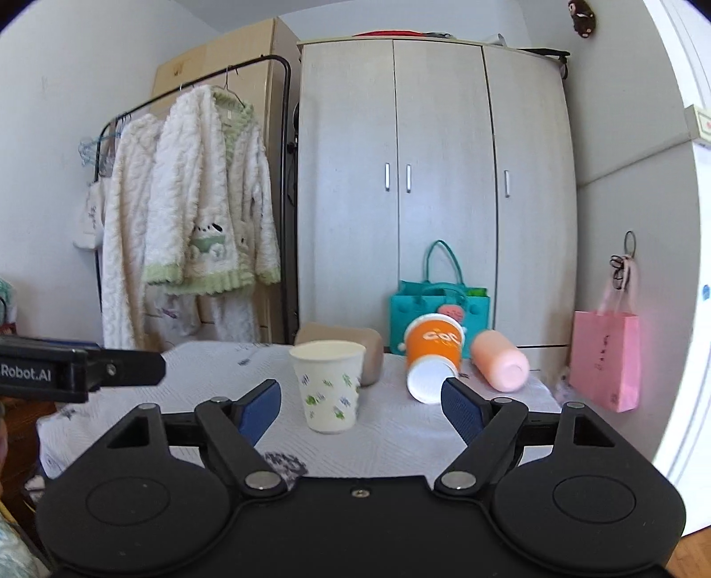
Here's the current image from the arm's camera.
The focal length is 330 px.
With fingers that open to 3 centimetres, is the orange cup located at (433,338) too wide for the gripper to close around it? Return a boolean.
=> true
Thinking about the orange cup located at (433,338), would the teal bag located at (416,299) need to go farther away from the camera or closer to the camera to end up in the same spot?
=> closer
